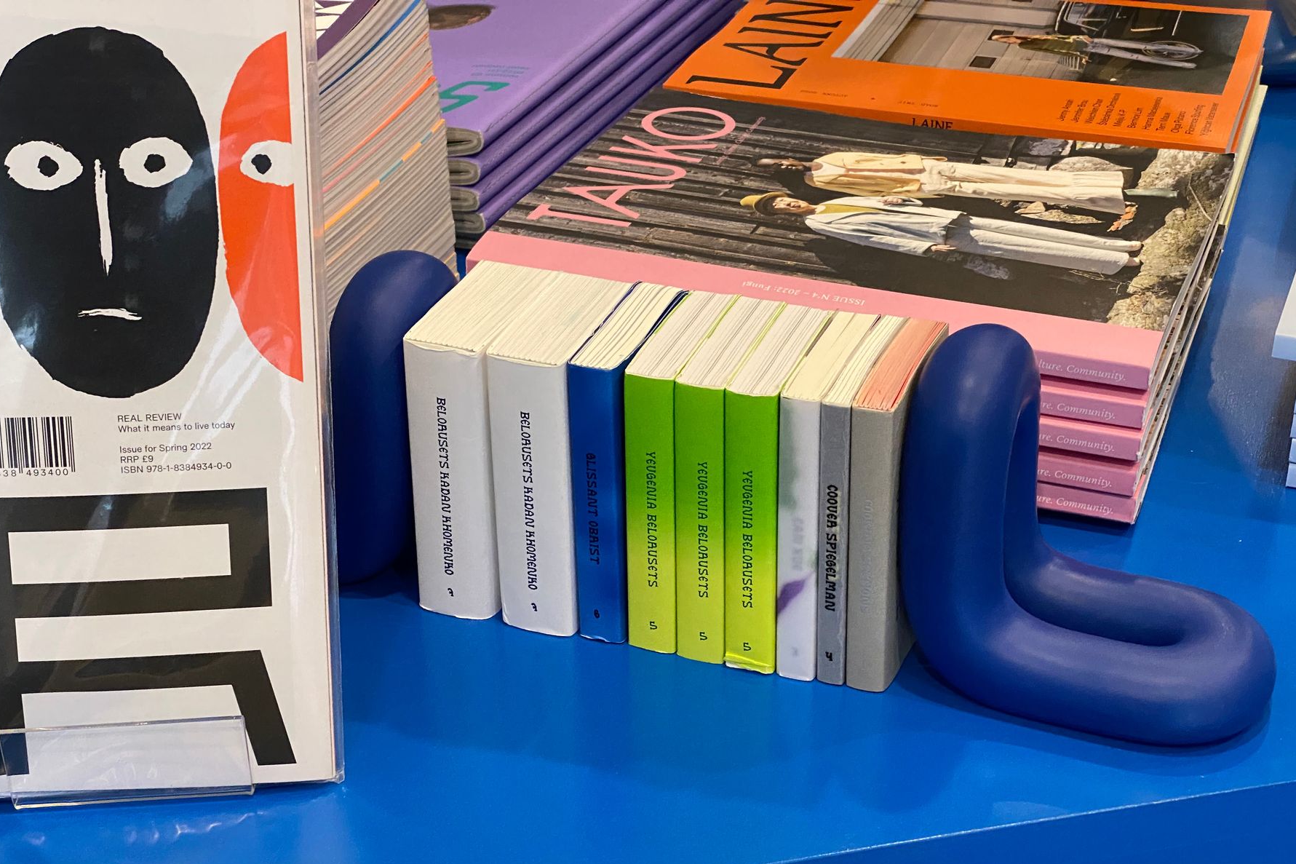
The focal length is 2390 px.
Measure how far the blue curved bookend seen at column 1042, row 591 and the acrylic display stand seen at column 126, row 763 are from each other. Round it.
11 inches.
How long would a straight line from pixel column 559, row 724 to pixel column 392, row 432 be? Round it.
4 inches.
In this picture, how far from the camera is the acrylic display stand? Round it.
28 inches.
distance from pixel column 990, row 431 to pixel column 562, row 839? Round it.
7 inches.
